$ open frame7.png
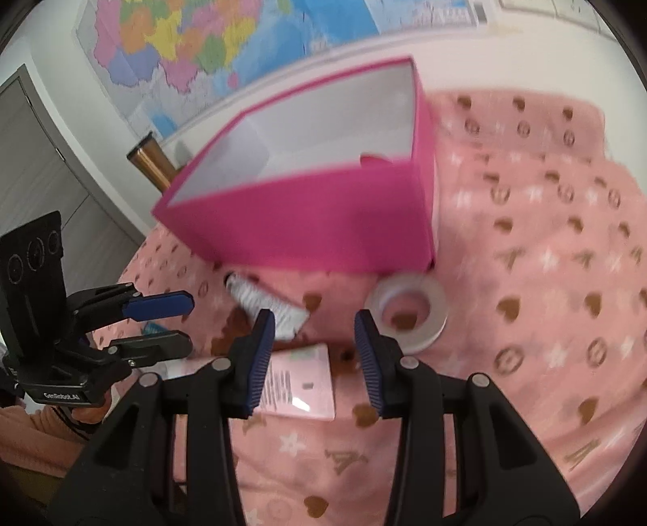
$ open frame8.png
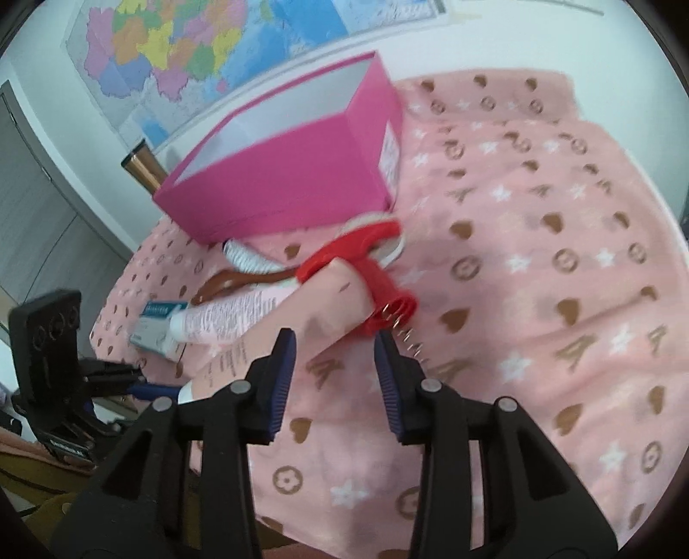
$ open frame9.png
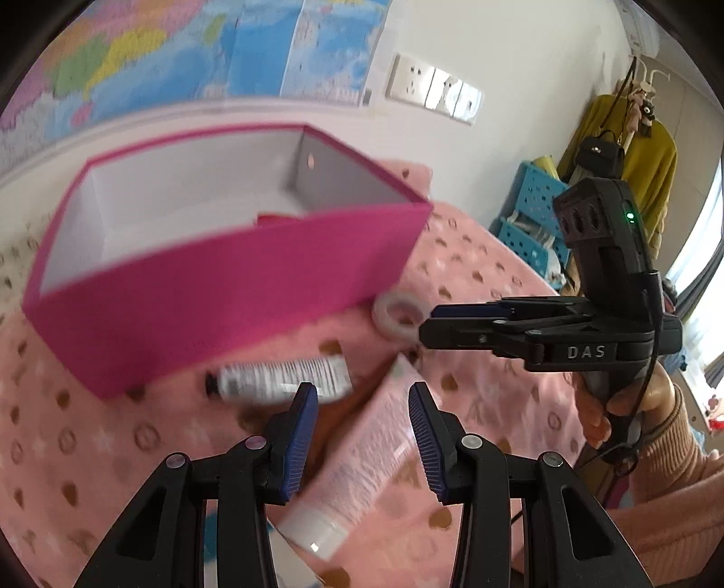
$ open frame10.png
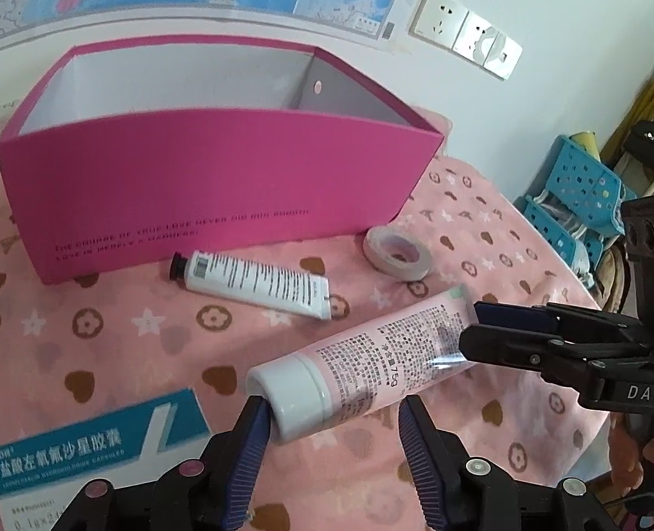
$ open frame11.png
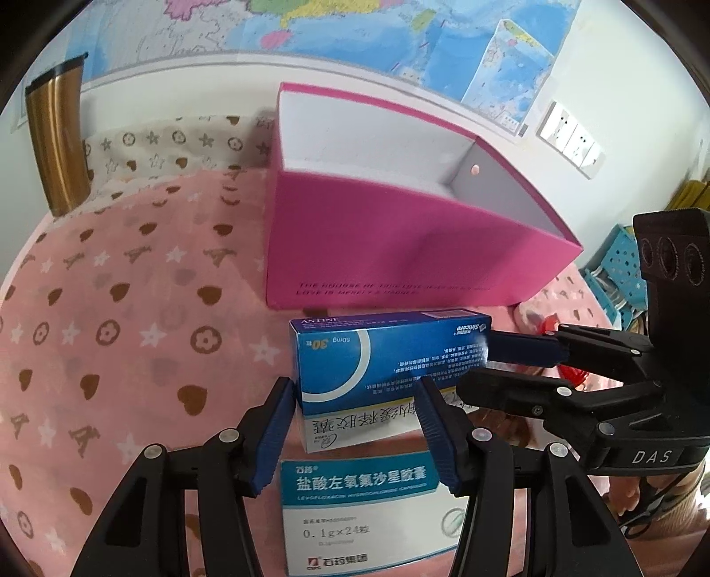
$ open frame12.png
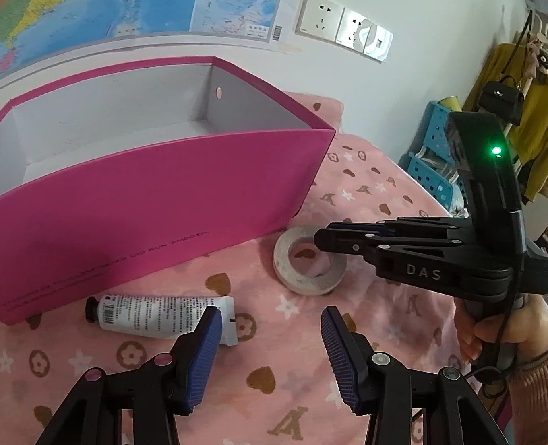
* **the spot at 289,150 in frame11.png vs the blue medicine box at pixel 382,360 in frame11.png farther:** spot at 289,150 in frame11.png
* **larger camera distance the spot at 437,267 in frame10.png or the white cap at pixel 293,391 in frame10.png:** spot at 437,267 in frame10.png
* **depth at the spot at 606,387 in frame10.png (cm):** 9.5
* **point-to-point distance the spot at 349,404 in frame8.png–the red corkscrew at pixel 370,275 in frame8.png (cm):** 8.0
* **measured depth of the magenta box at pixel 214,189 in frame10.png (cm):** 18.8
